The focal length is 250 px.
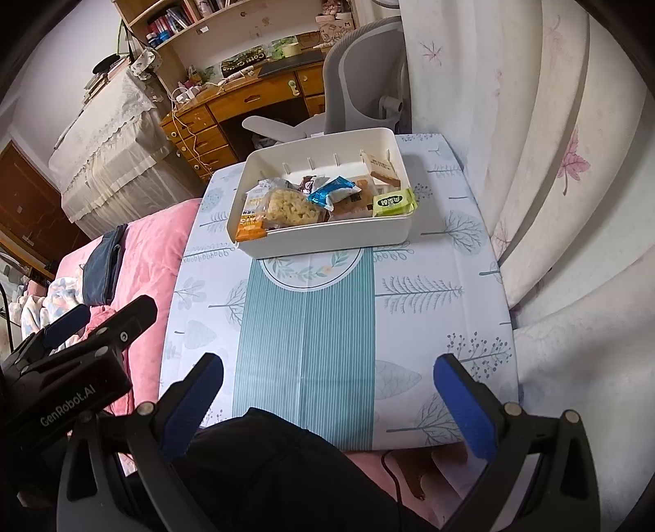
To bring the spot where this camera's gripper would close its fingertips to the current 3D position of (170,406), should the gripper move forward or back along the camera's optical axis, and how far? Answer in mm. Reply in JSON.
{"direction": "back", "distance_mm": 56}

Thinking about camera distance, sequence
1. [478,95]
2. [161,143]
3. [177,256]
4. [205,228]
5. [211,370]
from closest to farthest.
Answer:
1. [211,370]
2. [478,95]
3. [205,228]
4. [177,256]
5. [161,143]

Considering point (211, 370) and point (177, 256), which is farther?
point (177, 256)

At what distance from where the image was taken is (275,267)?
0.459 metres

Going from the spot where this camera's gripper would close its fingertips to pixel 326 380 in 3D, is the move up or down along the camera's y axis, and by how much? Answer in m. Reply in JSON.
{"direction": "down", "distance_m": 0.113}

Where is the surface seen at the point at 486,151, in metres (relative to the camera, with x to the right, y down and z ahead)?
(0.267, -0.218, 0.316)

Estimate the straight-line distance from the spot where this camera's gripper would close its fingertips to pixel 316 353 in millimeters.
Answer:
260

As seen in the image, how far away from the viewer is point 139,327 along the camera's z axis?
111mm

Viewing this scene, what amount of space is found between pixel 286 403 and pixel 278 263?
0.249 metres

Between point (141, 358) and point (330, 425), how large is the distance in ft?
2.128

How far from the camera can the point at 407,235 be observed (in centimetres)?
40.1

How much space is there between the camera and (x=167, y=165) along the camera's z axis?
48.27 inches

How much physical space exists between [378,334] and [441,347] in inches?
3.92

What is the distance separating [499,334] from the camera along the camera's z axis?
1.058 feet

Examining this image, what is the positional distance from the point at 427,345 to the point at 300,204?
0.969 ft

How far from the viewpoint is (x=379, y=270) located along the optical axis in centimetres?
41.2

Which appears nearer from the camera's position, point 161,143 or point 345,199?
point 345,199

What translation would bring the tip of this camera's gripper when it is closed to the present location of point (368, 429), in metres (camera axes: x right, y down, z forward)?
(0.058, 0.178, 0.185)

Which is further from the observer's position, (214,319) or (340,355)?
(214,319)

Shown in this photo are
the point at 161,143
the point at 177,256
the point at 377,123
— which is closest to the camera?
the point at 377,123

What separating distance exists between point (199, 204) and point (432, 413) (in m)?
0.930

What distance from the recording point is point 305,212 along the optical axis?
15.21 inches

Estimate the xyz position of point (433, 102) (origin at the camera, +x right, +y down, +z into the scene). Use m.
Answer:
(0.253, -0.427, 0.446)

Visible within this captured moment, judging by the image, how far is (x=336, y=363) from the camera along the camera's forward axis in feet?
1.199

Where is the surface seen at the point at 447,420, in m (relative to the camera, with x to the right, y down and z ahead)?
(0.174, 0.202, 0.293)

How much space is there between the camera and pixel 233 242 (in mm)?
420

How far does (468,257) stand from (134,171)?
181.8cm
